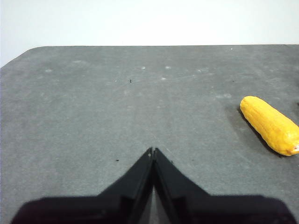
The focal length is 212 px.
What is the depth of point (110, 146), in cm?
30.0
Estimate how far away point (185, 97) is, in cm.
41.9
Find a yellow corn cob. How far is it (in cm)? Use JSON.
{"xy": [270, 124], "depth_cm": 29.3}
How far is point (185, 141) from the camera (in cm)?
31.0
